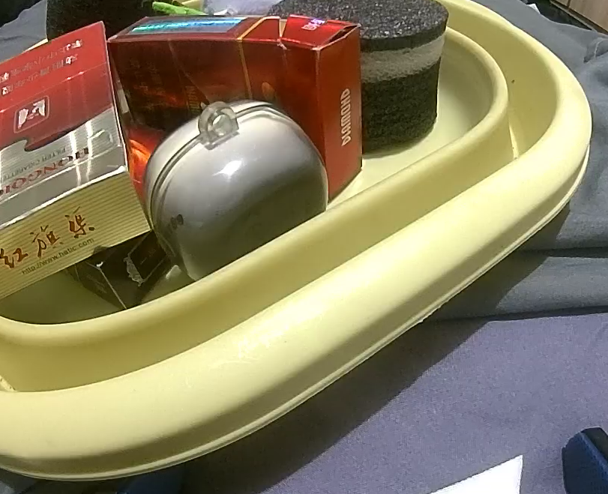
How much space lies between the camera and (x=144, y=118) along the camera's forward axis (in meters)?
0.176

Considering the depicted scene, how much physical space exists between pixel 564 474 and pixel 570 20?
1.953 meters

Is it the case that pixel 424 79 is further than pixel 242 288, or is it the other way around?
pixel 424 79

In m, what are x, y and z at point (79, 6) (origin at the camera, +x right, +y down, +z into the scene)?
(-0.110, -0.118, 0.184)

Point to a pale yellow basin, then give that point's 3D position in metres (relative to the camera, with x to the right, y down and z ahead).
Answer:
(295, 360), at (-0.002, 0.021, 0.084)

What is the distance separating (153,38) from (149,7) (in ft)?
0.256

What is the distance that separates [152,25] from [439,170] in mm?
120

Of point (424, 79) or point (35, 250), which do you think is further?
point (424, 79)

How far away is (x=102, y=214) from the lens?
10.3 centimetres

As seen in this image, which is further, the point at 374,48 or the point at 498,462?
the point at 374,48

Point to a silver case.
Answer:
(243, 187)

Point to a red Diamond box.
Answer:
(250, 75)

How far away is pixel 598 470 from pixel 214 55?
160 millimetres

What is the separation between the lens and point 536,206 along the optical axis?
111mm

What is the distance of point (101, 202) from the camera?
10.1cm

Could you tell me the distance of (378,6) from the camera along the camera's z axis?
0.531 feet

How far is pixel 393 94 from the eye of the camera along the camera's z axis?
15.9cm

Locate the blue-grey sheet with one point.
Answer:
[595,375]

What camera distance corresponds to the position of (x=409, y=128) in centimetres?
17.2

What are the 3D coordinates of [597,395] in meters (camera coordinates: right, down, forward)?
(0.093, 0.046, 0.121)

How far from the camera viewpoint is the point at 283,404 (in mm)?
87
